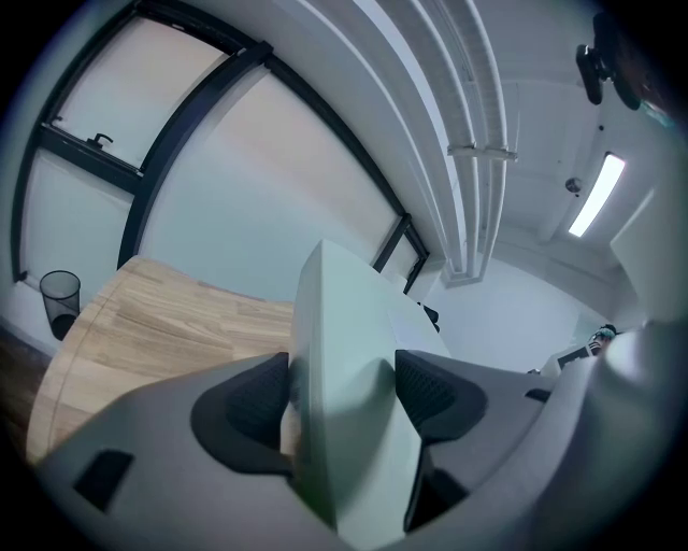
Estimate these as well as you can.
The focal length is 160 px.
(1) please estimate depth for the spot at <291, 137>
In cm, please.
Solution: 70.5 cm
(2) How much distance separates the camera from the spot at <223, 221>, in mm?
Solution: 690 mm
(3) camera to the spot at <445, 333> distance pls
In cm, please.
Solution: 242.1 cm
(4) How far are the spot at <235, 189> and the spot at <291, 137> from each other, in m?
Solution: 0.418 m
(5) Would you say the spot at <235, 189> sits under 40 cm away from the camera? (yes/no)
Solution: no
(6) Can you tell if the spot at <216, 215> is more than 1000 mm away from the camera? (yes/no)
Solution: no
